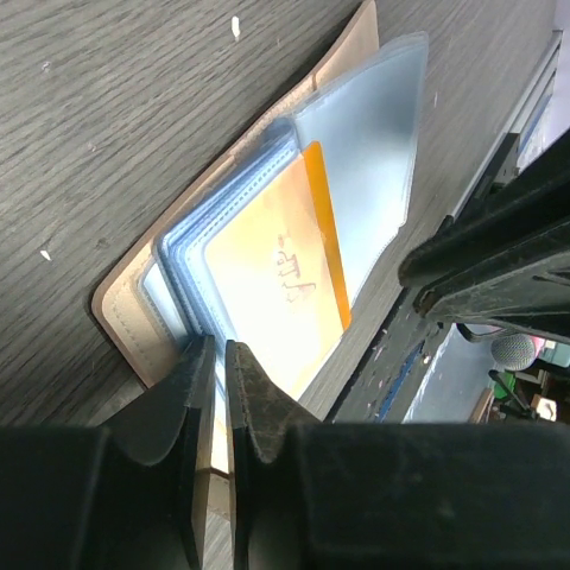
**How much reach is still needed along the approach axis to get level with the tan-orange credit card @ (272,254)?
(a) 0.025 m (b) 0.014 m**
a

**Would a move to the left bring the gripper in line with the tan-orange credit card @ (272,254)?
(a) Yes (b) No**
b

